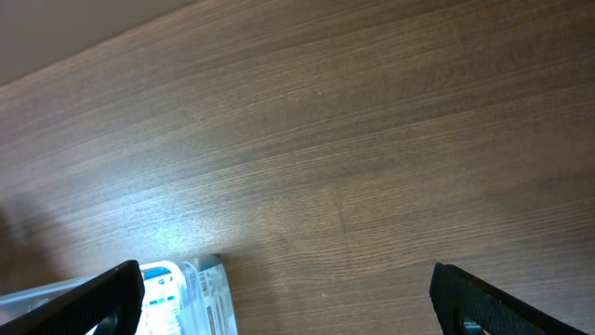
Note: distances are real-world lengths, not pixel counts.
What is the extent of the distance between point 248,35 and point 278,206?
21.6 centimetres

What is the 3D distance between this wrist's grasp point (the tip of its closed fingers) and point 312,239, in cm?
23.9

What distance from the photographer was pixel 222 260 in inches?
13.72

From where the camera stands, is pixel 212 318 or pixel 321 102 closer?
pixel 212 318

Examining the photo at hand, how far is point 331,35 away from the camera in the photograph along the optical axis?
354mm

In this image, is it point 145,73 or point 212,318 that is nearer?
point 212,318

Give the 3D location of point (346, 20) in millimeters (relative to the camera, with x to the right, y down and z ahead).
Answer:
(60, -171, 353)

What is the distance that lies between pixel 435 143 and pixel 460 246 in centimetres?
10.5

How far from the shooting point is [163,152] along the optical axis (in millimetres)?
385

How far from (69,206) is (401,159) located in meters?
0.434

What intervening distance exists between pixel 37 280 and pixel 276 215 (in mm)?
348

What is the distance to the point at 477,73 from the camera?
12.31 inches

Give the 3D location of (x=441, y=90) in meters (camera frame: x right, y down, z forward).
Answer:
(0.155, -0.080, 0.319)

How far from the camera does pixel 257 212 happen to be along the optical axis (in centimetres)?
34.6

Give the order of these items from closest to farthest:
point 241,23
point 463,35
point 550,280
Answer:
point 550,280 → point 463,35 → point 241,23

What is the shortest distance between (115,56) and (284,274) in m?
0.375

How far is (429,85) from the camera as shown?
1.056 ft

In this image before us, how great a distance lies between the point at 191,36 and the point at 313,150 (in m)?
0.228

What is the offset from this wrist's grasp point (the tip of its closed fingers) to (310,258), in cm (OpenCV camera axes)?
(1.8, 6.5, 23.2)

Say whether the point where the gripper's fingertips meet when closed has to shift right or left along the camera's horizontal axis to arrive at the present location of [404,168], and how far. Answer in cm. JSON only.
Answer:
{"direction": "right", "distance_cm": 11.6}

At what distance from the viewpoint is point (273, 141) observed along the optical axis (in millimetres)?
353

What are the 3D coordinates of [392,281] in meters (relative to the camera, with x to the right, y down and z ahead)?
(0.100, 0.117, 0.305)

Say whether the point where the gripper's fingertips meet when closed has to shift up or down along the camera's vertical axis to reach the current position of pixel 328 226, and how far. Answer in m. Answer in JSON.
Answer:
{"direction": "down", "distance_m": 0.030}

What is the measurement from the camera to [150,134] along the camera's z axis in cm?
39.3

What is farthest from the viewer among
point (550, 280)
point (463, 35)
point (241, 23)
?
point (241, 23)

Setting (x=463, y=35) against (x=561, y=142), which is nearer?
(x=561, y=142)

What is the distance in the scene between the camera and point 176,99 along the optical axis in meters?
0.391
